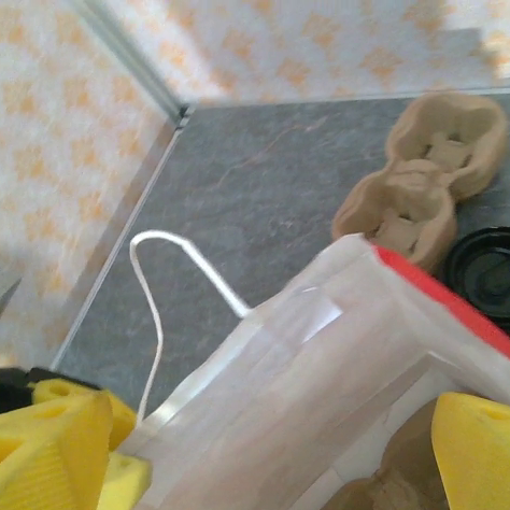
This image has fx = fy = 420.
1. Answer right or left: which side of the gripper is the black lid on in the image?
Right.
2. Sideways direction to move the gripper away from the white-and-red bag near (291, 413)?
Left.
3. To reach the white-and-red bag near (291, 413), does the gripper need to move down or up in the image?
Down.
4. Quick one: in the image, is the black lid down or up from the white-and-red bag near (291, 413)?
Up.
